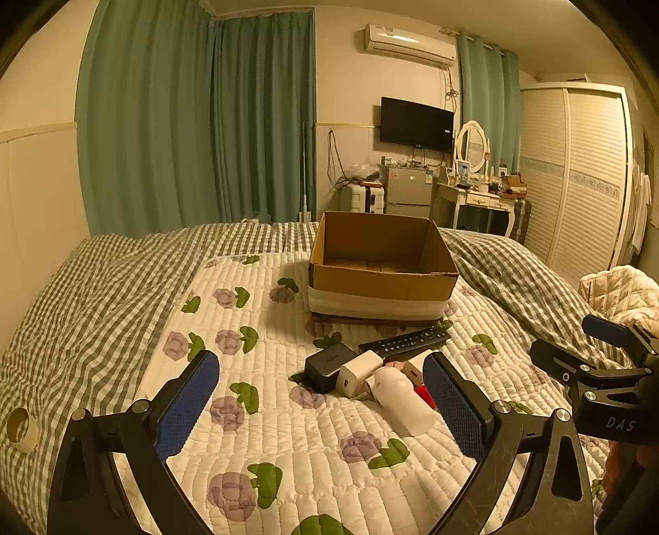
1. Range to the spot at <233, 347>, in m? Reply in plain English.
The spot at <233, 347> sits about 0.34 m away.
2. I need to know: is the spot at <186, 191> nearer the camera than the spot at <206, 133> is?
Yes
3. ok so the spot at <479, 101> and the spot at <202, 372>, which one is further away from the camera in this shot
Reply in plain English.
That's the spot at <479, 101>.
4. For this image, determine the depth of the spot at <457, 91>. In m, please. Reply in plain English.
Estimated at 1.72 m.
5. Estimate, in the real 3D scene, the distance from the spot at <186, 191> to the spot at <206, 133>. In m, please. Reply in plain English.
Around 0.70 m.
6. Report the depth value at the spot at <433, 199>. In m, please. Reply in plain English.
It's about 2.10 m away.
